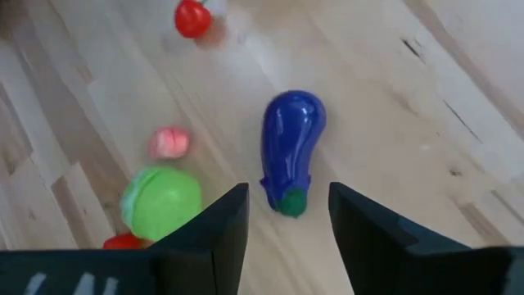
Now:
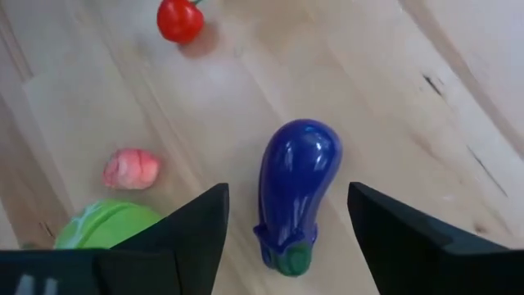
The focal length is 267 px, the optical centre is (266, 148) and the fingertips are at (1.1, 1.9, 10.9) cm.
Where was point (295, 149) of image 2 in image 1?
[284, 114]
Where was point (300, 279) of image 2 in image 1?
[300, 219]
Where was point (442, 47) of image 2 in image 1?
[419, 11]
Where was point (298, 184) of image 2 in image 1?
[289, 142]
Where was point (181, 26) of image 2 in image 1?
[193, 25]
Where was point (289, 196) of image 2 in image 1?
[282, 152]
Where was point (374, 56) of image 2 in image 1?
[357, 28]
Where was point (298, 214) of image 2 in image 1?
[291, 166]
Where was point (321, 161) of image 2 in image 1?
[307, 122]
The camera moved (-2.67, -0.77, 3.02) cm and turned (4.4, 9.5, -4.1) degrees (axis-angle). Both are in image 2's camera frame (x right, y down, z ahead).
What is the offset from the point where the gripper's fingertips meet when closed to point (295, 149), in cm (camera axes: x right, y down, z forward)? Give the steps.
In image 1: (284, 114)
Lens distortion: small
With the camera's turn undone = (284, 114) rotated by (-4.4, -9.5, 4.1) degrees = (241, 134)
Shift in x = 241 - 295 = -54 px
Pixels from centre = 241 - 266 = -25 px
Depth = (focal length * move right - pixels from centre * move ahead) / shift = (267 * (-2.67) - (-25) * 3.02) / (-54) = (-712.89 - (-75.5)) / (-54) = -637.39 / (-54) = 11.8 cm
Right of the camera = (x - centre x) * depth / focal length = (295 - 266) * 11.8 / 267 = 1.3 cm
Down from the camera = (y - centre y) * depth / focal length = (149 - 148) * 11.8 / 267 = 0.0 cm
From the fingertips = (right, down, depth) - fingertips = (1.3, 0.0, 11.8) - (1.1, 1.9, 10.9) = (0.2, -1.9, 0.9) cm
Between the fingers? maybe
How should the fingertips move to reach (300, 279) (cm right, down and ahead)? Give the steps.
In image 1: (300, 219)
Lens distortion: small
With the camera's turn undone = (300, 219) rotated by (-4.4, -9.5, 4.1) degrees = (250, 242)
Shift in x = 250 - 300 = -50 px
Pixels from centre = 250 - 266 = -16 px
Depth = (focal length * move right - pixels from centre * move ahead) / shift = (267 * (-2.67) - (-16) * 3.02) / (-50) = (-712.89 - (-48.32)) / (-50) = -664.57 / (-50) = 13.3 cm
Right of the camera = (x - centre x) * depth / focal length = (300 - 266) * 13.3 / 267 = 1.7 cm
Down from the camera = (y - centre y) * depth / focal length = (279 - 148) * 13.3 / 267 = 6.5 cm
From the fingertips = (right, down, depth) - fingertips = (1.7, 6.5, 13.3) - (1.1, 1.9, 10.9) = (0.6, 4.6, 2.4) cm
Between the fingers? no
